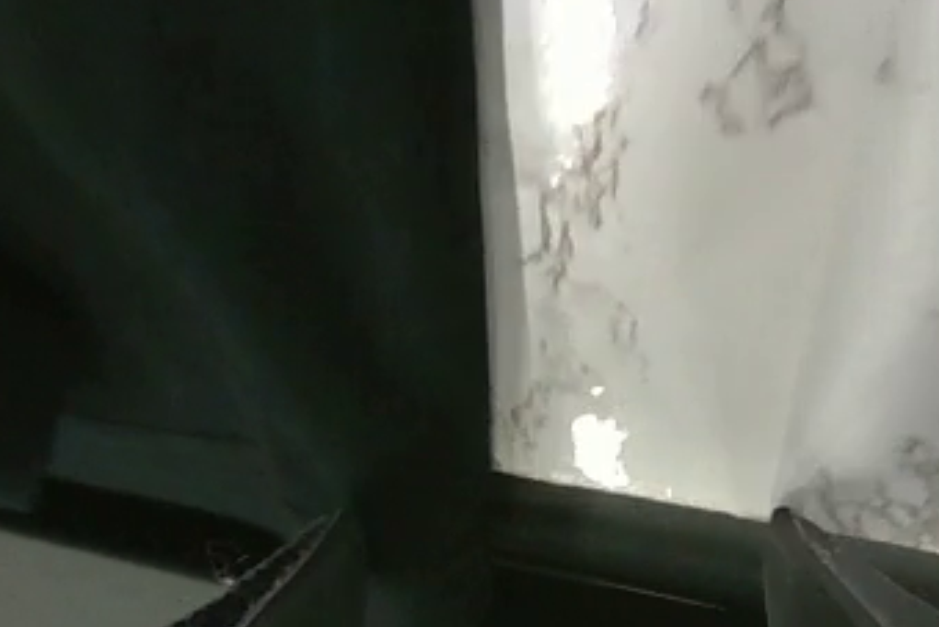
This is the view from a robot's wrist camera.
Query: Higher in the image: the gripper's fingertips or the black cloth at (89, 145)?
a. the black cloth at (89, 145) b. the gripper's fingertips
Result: a
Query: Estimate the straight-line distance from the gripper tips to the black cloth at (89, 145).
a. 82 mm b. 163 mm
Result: a
